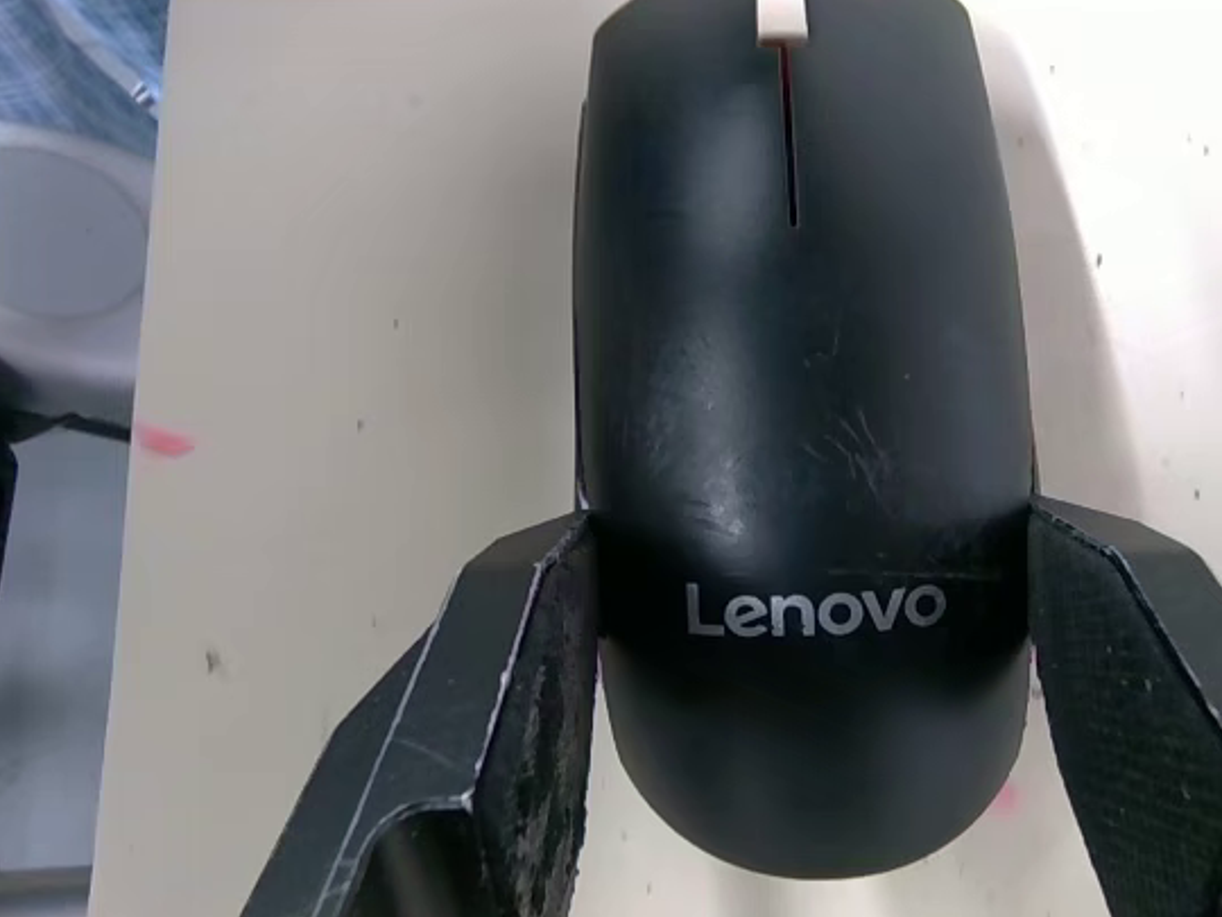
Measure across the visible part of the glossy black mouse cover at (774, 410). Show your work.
Actual size ≈ 5.1 cm
Endpoints: (577, 418), (1025, 402)
Size in the image = sqrt((1025 - 577)^2 + (418 - 402)^2) = 448 px
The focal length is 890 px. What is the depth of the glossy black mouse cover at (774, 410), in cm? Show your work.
Depth = focal length * actual size / size in the image = 890 * 5.1 / 448 = 10.1 cm
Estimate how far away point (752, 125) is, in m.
0.10
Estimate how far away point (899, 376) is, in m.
0.09
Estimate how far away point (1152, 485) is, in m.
0.13
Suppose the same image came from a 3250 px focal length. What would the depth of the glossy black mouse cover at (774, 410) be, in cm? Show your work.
Depth = focal length * actual size / size in the image = 3250 * 5.1 / 448 = 37.0 cm
